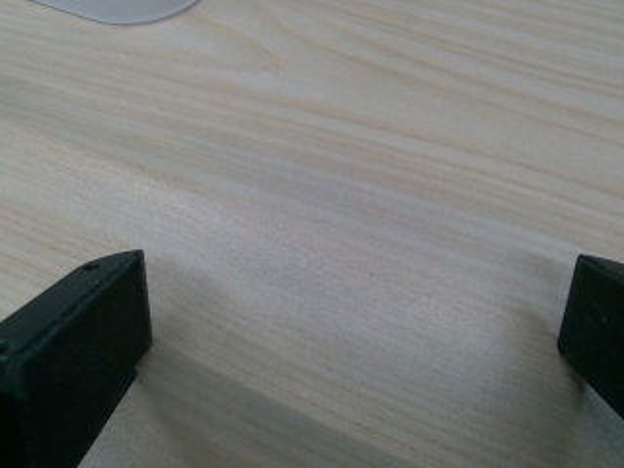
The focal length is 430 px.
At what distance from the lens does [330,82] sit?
17.1 cm

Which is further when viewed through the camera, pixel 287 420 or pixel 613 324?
pixel 287 420

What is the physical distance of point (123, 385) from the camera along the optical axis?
0.086 meters

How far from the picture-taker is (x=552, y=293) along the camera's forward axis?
0.132m

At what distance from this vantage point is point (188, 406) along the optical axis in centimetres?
12.0

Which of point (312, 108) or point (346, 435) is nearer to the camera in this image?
point (346, 435)

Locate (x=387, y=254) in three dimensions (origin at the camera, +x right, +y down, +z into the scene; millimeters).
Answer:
(25, 7, 139)

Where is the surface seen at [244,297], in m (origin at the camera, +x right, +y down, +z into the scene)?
(-0.021, 0.020, 0.134)

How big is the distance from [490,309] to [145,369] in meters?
0.106

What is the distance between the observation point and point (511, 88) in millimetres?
168

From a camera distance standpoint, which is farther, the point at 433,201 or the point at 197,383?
the point at 433,201

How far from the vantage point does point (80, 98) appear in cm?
17.2

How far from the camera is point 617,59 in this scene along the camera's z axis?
17.3 cm

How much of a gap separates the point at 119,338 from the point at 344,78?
133 mm

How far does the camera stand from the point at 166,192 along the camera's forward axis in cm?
15.1

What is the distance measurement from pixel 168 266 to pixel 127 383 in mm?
56

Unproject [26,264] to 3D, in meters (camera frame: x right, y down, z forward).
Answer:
(-0.096, 0.010, 0.141)

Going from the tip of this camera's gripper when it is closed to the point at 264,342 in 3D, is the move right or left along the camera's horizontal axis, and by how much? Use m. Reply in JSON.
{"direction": "left", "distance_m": 0.023}

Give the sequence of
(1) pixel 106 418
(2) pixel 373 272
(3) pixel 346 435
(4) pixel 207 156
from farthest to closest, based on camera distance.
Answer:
(4) pixel 207 156, (2) pixel 373 272, (3) pixel 346 435, (1) pixel 106 418

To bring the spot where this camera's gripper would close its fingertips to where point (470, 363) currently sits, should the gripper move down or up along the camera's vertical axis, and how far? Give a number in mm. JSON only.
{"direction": "down", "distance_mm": 31}

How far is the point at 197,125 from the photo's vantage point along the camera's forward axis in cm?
16.4

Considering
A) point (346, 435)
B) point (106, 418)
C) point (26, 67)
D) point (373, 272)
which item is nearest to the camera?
point (106, 418)

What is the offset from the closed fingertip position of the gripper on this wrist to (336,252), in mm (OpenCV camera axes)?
(-1, 0, 27)

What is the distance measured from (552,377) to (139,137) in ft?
0.531

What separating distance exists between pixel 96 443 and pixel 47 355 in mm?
45

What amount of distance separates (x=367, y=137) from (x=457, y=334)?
0.253ft

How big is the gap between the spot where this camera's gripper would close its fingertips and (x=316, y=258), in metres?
0.027
